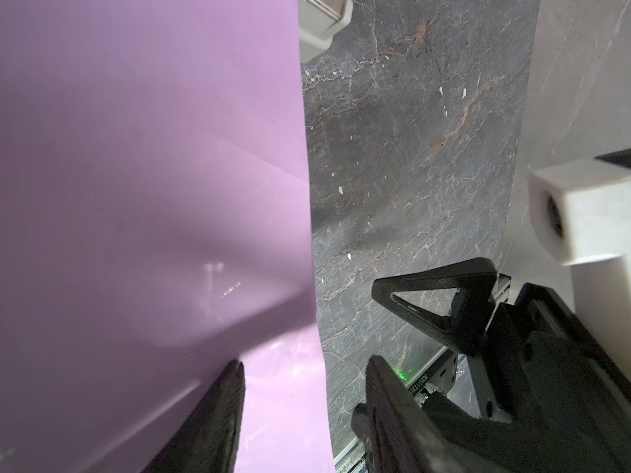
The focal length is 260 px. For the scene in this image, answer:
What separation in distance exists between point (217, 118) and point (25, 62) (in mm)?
36

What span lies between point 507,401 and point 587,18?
1.628ft

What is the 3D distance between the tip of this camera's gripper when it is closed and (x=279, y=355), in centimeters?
1.6

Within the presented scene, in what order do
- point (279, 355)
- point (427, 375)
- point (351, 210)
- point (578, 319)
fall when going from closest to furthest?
point (279, 355)
point (578, 319)
point (351, 210)
point (427, 375)

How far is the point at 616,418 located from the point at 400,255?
0.627 ft

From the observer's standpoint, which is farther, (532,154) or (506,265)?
(506,265)

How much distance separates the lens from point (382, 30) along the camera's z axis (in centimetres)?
19.6

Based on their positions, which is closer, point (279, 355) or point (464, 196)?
point (279, 355)

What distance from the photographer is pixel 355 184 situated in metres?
0.218

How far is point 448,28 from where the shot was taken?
0.805ft

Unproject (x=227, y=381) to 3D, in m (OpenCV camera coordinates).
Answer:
(-0.027, 0.041, 0.081)

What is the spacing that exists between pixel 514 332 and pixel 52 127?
0.215 m

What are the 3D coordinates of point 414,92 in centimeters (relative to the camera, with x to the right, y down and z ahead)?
(8.9, -12.1, 23.7)

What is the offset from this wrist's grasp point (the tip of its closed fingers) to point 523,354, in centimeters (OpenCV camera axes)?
(10.6, 0.7, 4.1)

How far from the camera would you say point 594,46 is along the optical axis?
14.46 inches

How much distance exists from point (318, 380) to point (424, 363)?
31.2 cm

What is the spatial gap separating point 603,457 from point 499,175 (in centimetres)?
39.1

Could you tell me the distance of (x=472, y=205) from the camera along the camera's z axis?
0.365 metres

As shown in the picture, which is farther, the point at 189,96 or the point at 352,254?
the point at 352,254

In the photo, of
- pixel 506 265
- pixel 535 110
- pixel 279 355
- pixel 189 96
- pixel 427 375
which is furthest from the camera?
pixel 506 265

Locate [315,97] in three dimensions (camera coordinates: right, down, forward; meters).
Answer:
(0.000, -0.087, 0.174)

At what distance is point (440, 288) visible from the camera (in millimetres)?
182

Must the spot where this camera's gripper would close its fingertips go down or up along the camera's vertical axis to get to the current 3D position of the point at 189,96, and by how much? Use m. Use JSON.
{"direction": "up", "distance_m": 0.077}

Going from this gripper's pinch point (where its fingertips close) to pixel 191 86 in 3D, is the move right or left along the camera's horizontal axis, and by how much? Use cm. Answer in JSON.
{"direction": "left", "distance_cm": 2.4}

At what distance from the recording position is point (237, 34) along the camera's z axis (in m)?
0.060

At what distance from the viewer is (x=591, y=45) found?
1.212ft

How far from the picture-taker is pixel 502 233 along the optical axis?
1.523 feet
